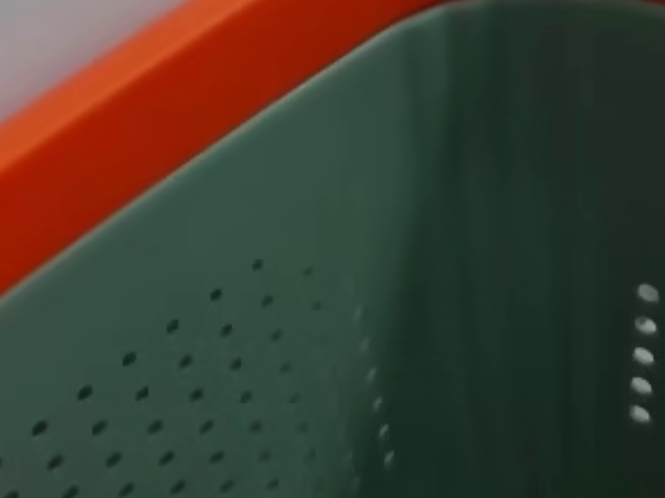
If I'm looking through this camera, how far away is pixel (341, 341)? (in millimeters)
290 mm.
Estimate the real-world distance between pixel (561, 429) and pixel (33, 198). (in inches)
6.4 in.
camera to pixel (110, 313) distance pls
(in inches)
9.4 in.
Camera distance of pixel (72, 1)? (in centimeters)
22.6 cm.
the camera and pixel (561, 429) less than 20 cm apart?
No.
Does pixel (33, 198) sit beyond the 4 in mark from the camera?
Yes.
